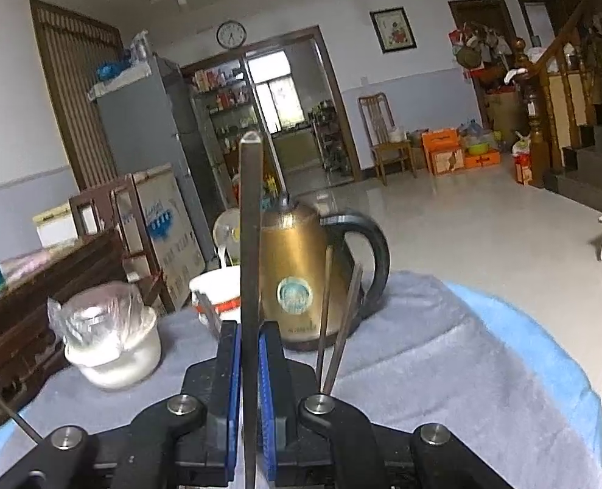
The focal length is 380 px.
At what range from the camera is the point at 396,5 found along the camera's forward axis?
4.012 meters

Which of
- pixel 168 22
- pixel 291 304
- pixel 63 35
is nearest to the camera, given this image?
pixel 291 304

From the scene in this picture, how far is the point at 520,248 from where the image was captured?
1.917 metres

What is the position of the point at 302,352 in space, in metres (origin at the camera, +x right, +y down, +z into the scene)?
(0.006, 0.168, 0.567)

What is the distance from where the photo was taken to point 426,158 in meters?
4.188

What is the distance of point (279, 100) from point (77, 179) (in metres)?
3.136

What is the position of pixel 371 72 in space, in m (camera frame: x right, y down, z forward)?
(0.953, -2.151, 4.339)

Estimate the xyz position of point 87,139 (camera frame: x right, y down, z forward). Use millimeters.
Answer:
(-1685, -848, 2561)

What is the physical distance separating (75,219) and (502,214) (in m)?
2.729

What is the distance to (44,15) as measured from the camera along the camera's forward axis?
80.09 inches

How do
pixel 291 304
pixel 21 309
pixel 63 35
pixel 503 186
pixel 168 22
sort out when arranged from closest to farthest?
pixel 291 304 → pixel 21 309 → pixel 63 35 → pixel 503 186 → pixel 168 22

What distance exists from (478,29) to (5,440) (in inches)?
226.49

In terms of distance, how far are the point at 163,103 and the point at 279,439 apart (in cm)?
306.5

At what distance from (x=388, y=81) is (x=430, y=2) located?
1.329 m

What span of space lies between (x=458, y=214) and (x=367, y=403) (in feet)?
8.446

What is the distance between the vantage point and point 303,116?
15.906 ft

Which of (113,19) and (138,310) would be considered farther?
(113,19)

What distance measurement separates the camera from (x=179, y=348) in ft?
2.171

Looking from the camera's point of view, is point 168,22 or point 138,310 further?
point 168,22

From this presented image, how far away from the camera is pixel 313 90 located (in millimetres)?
4713

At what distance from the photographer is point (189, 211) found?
2.939 m

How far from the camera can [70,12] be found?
2.413m

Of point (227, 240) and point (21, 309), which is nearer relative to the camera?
point (21, 309)
